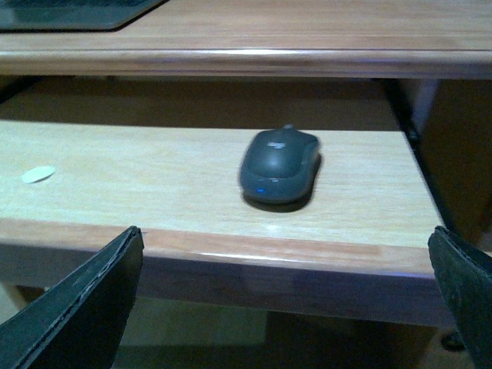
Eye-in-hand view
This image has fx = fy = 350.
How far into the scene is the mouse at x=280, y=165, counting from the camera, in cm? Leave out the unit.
25.8
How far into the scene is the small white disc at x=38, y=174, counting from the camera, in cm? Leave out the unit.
32.0
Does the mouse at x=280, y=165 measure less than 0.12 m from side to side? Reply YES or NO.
YES
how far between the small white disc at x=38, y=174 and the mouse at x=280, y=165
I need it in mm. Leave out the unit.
225
